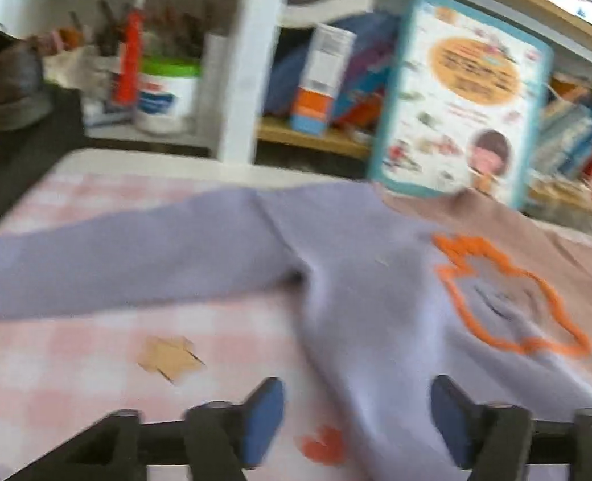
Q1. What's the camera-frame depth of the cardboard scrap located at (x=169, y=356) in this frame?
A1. 23.7 cm

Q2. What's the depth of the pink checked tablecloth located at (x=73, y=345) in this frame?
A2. 22.7 cm

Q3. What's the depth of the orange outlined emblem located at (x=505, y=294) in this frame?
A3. 35.8 cm

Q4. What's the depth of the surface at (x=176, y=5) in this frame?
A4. 66.3 cm

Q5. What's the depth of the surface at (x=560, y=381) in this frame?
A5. 24.4 cm

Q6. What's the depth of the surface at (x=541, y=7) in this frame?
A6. 46.0 cm

